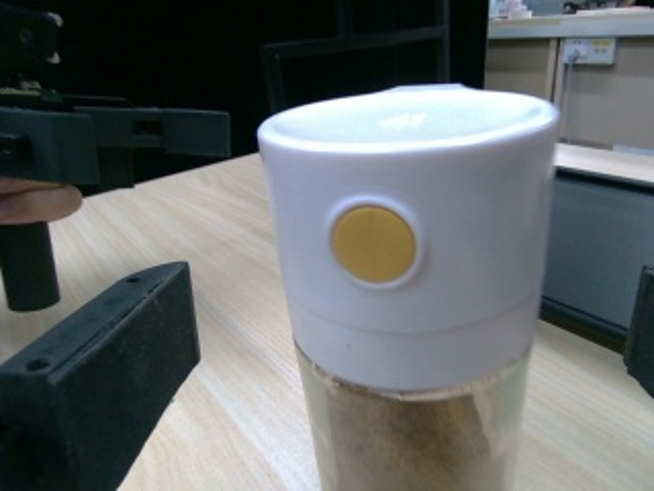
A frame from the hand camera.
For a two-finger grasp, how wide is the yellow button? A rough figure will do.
It measures about 16 millimeters.

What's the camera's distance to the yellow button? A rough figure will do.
It's 84 millimeters away.

